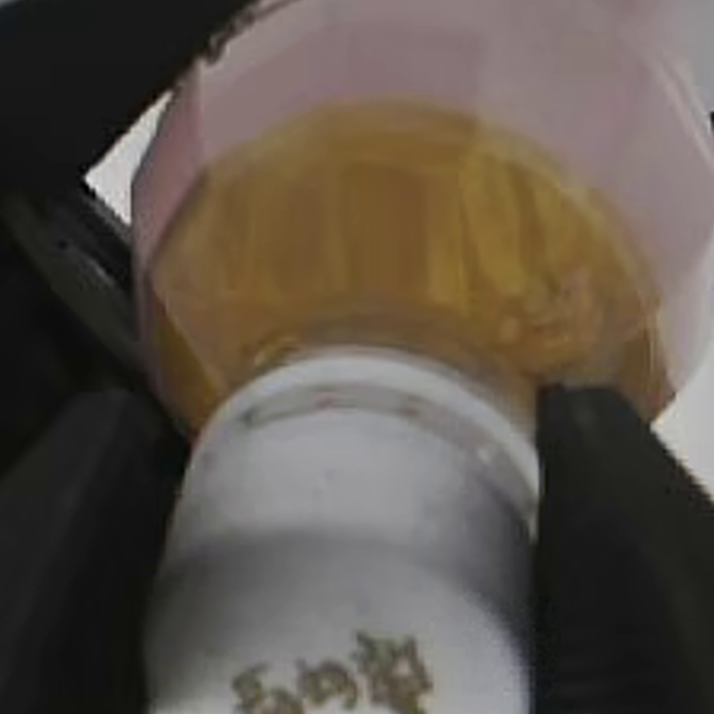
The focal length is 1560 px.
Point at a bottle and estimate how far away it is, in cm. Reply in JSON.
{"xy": [431, 189], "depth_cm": 12.5}
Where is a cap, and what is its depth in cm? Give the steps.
Pixel: (339, 604)
Endpoints: (156, 582), (528, 598)
Size in pixels = √((528 - 156)² + (598 - 582)²) = 372 px
Physical size ≈ 2.4 cm
Depth = focal length · physical size / size in pixels = 1560 · 2.4 / 372 = 10.1 cm
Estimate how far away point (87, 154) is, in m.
0.172
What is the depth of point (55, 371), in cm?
18.0
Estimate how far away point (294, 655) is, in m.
0.101
